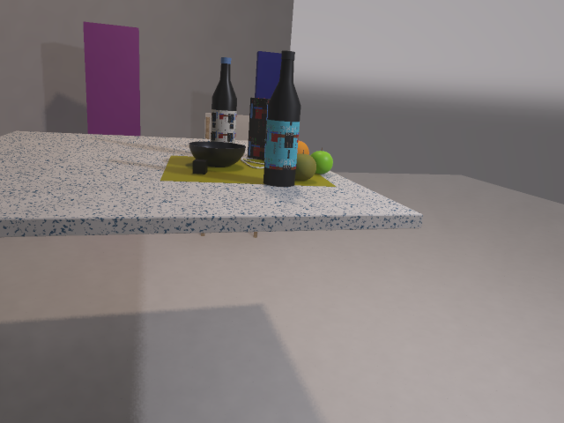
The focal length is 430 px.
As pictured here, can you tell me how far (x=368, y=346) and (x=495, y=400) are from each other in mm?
508

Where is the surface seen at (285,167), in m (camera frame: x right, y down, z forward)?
(0.009, -0.101, 0.995)

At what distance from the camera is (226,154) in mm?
1155

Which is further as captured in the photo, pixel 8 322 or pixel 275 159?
pixel 8 322

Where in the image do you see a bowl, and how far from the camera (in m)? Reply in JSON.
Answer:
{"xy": [217, 154], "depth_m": 1.149}

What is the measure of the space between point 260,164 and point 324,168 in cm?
21.7

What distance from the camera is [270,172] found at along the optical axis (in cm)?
100.3

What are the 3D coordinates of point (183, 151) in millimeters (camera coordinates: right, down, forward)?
(-333, -205, 1462)

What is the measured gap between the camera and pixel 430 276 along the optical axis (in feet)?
8.815

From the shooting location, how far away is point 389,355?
5.930ft

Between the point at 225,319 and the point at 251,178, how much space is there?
110.2 cm

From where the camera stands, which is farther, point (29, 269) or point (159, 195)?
point (29, 269)

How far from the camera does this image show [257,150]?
1393 mm

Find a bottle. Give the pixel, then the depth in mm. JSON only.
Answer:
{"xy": [283, 128], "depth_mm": 969}

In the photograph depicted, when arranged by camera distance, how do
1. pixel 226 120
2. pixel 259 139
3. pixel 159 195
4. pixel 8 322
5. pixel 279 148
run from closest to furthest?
pixel 159 195 → pixel 279 148 → pixel 226 120 → pixel 259 139 → pixel 8 322

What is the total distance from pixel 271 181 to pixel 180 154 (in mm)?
493

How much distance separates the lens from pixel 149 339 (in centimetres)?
179.2

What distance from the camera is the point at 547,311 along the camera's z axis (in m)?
2.325

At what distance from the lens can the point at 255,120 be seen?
138.0 centimetres
